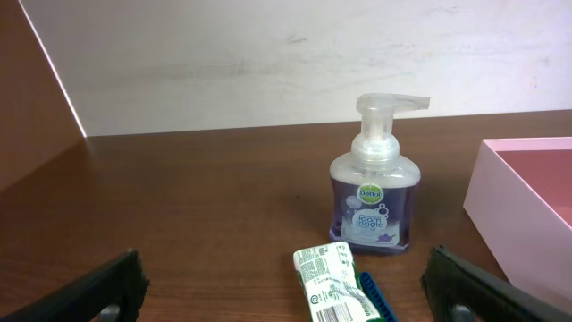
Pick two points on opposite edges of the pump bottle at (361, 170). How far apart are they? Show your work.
Real size ≈ 8.0 cm
Edges: (330, 167), (419, 177)
Size in pixels = √((419 − 330)² + (177 − 167)²) = 90 px
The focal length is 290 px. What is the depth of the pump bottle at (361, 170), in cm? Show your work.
Depth = focal length × real size ÷ size in pixels = 290 × 8.0 ÷ 90 = 25.8 cm
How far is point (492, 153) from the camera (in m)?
0.285
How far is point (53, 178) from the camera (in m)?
0.523
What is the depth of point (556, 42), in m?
0.512
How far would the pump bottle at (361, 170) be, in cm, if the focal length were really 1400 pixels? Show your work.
Depth = focal length × real size ÷ size in pixels = 1400 × 8.0 ÷ 90 = 124.4 cm
